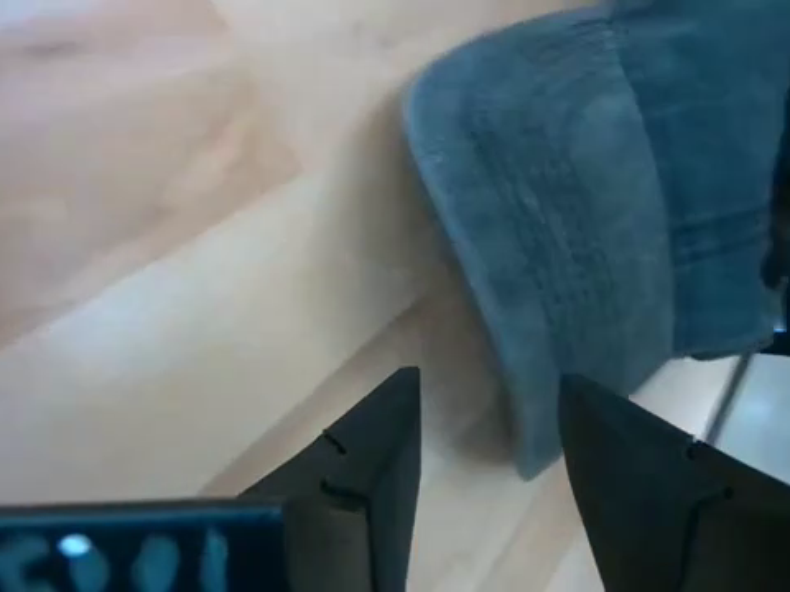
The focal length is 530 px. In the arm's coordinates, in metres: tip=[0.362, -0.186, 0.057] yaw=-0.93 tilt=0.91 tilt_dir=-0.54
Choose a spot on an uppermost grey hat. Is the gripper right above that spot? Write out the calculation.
Uppermost grey hat: pixel (596, 120)
Going straight down, the gripper lands at: (358, 371)
Gap right in the picture ~ 0.050 m
Gap up in the picture ~ 0.067 m
Picture right, in the arm's axes = (cos(yaw), sin(yaw)) = (cos(-0.93), sin(-0.93)) = (0.598, -0.802)
Picture up, in the arm's axes = (-sin(yaw), cos(yaw)) = (0.802, 0.598)
Move = gap right * picture right + gap up * picture up = 0.050 * (0.598, -0.802) + 0.067 * (0.802, 0.598) = (0.084, 0.000) m
Target = tip + move = (0.362, -0.186) + (0.084, 0.000) = (0.446, -0.186) m
Distance to move = sqrt(0.084**2 + 0.000**2) = 0.084 m
Lined up (within 0.02 m)? 0.084 >= 0.02, so no
